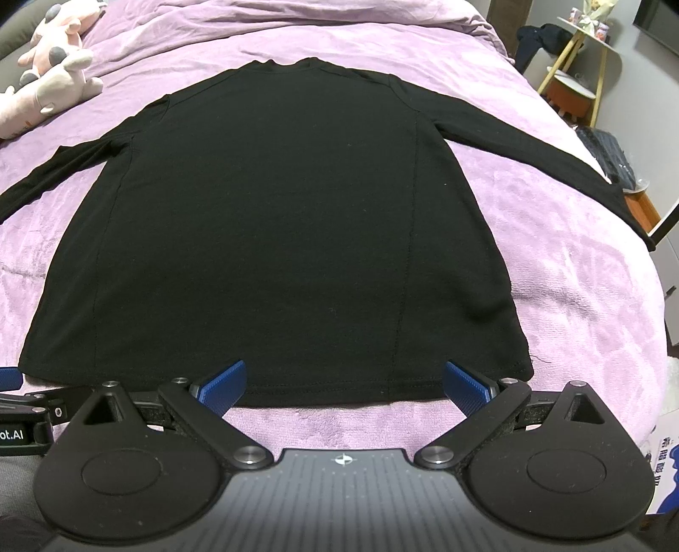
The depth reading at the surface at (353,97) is 40 cm.
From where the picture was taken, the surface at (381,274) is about 25 cm away.
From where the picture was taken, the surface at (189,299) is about 24 cm away.
